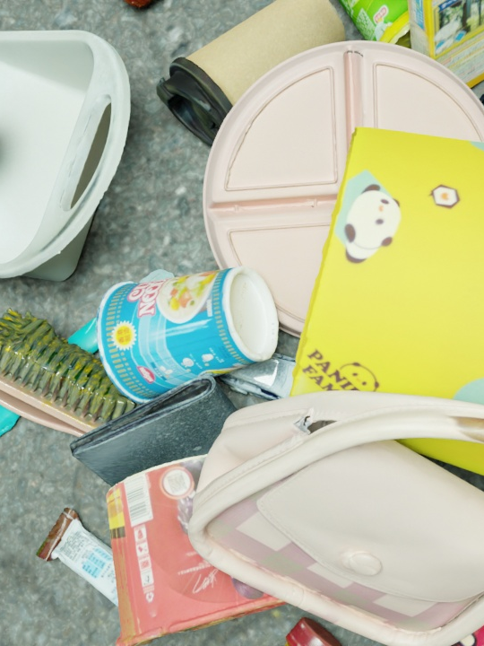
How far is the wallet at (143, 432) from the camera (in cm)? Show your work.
Endpoints: (90, 470), (230, 400)
Physical size ≈ 11.9 cm
Apparent size = √((230 − 90)² + (470 − 400)²) = 157 px
Focal length ≈ 820 px
Distance = focal length × physical size / apparent size = 820 × 11.9 / 157 = 62.2 cm
